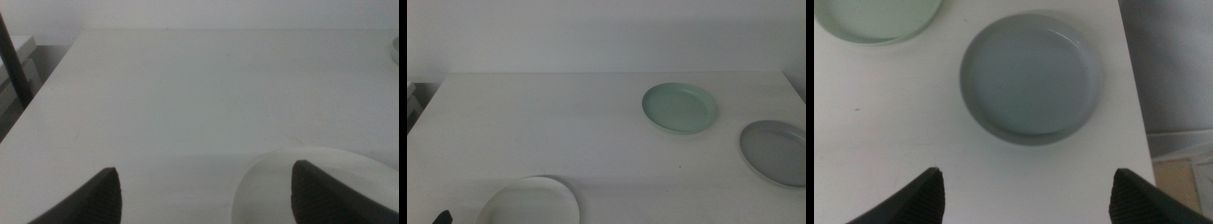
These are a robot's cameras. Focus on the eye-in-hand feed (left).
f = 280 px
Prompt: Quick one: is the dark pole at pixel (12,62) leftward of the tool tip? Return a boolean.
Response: true

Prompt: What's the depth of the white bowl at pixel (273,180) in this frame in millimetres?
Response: 286 mm

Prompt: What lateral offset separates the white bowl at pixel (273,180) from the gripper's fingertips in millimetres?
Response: 72 mm to the right

